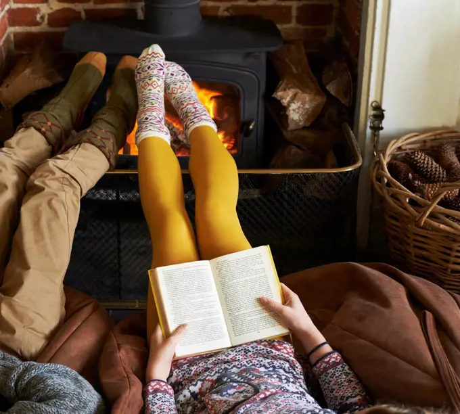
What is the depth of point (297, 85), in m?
2.00
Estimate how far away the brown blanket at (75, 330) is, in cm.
135.3
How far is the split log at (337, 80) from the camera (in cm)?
201.4
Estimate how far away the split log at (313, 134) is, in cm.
204.1
